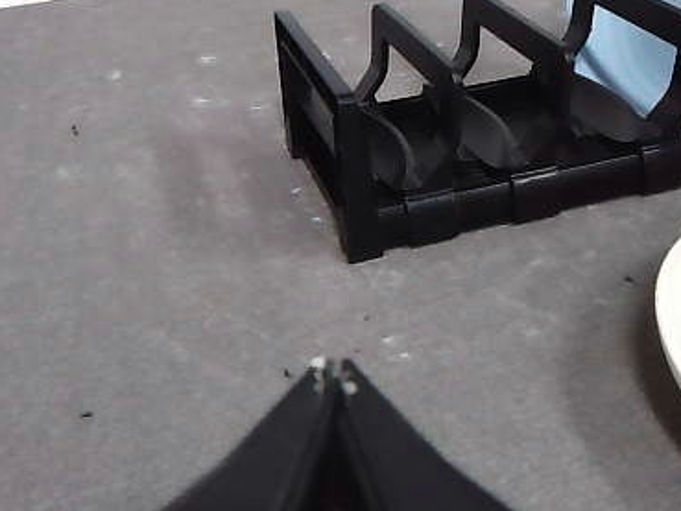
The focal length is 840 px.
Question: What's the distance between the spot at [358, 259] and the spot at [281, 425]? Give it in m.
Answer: 0.264 m

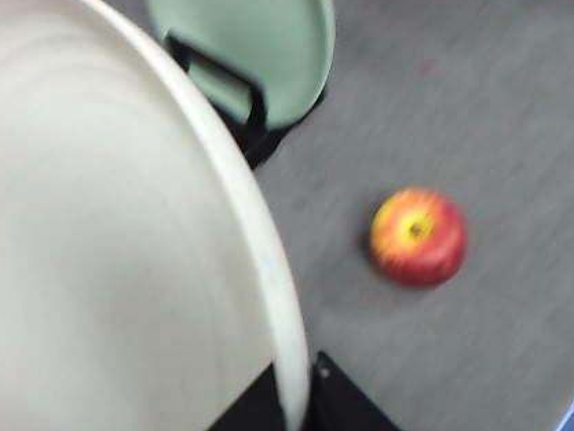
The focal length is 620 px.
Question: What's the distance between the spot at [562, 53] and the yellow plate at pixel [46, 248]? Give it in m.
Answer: 0.533 m

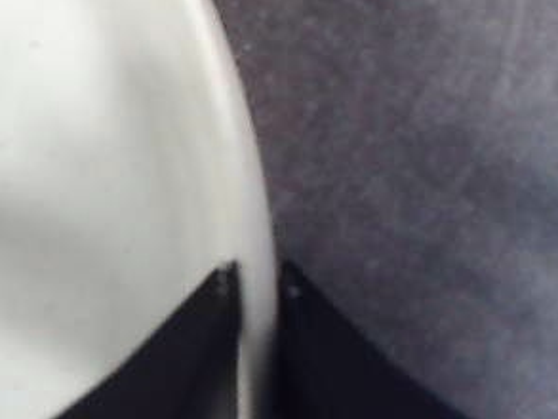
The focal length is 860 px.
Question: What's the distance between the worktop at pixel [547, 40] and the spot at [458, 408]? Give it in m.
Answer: 0.061 m

